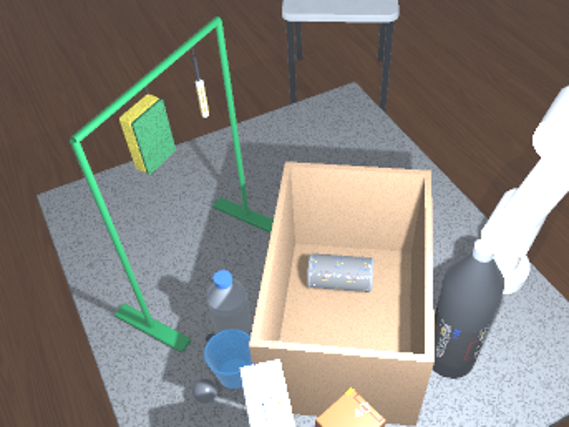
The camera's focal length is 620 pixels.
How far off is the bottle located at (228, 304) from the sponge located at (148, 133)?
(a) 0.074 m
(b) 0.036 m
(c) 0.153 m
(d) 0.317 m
(d)
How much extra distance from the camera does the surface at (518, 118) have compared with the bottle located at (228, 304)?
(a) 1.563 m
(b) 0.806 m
(a)
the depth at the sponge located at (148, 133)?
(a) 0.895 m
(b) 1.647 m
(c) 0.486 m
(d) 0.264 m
(a)
